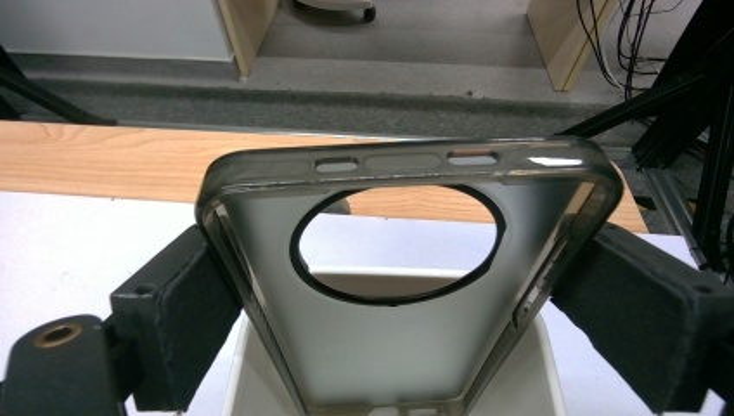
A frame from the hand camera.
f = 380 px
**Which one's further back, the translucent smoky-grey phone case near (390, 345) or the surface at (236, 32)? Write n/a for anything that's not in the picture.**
the surface at (236, 32)

